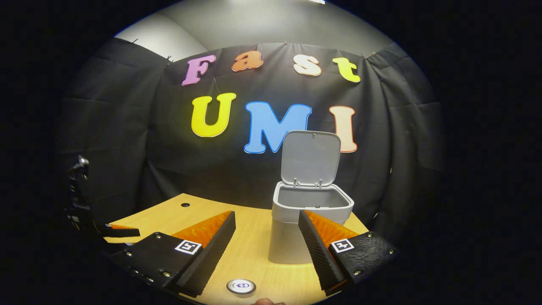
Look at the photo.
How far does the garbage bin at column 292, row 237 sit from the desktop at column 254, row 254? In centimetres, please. approx. 20.3 centimetres
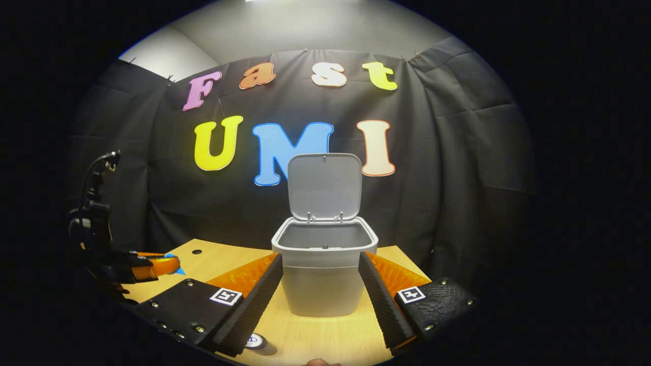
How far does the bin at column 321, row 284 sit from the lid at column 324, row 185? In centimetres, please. approx. 27.5 centimetres
